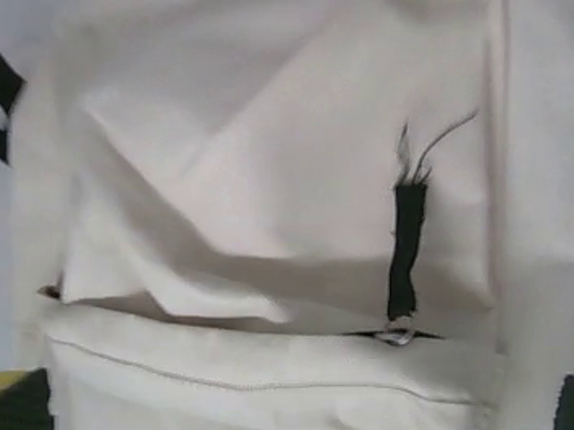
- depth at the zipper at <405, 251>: 0.209 meters
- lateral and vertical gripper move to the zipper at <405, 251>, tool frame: 0.033 meters right and 0.043 meters down
